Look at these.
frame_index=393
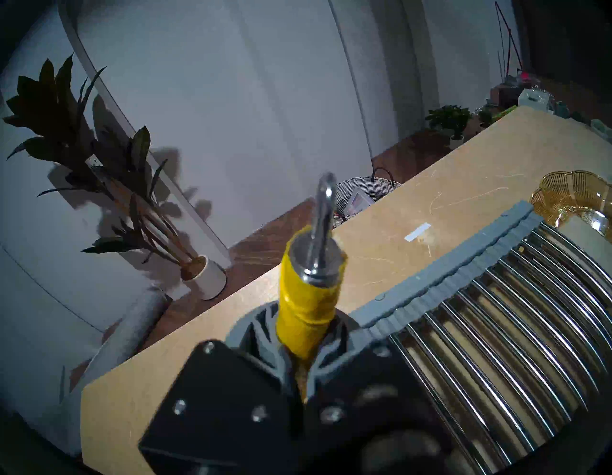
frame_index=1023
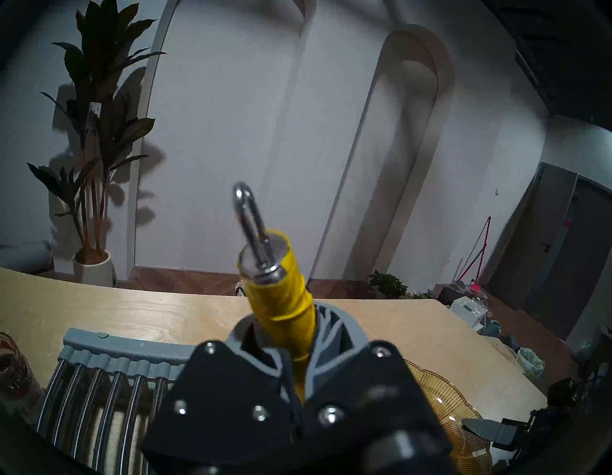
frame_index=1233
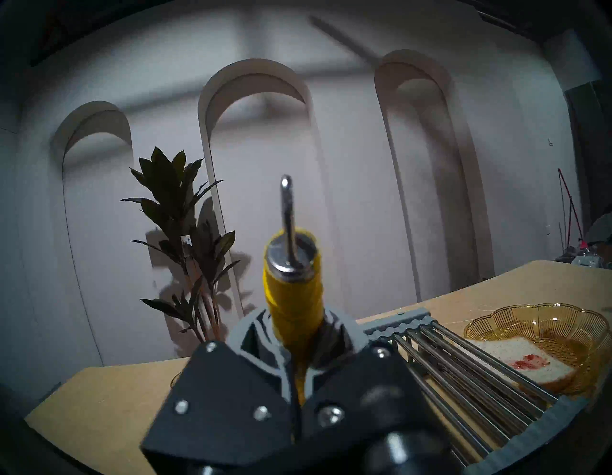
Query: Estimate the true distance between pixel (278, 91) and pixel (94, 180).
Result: Approx. 1.60 m
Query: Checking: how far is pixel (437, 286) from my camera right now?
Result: Approx. 1.93 m
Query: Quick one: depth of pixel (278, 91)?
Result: Approx. 1.73 m
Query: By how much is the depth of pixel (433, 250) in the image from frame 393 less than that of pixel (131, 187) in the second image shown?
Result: 0.95 m
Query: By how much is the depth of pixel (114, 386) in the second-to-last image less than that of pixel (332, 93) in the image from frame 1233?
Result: 1.44 m
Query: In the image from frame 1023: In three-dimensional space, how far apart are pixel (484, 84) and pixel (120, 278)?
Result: Approx. 3.31 m
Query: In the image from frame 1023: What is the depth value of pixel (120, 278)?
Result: Approx. 1.37 m
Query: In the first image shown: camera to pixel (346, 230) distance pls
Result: Approx. 0.39 m
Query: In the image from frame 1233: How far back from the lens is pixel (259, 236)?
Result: Approx. 1.75 m
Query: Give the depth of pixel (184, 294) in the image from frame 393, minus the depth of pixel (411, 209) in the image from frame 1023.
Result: -0.39 m
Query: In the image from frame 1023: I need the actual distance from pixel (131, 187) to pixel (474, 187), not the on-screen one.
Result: Approx. 2.92 m
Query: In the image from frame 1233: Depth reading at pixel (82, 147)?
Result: Approx. 1.55 m
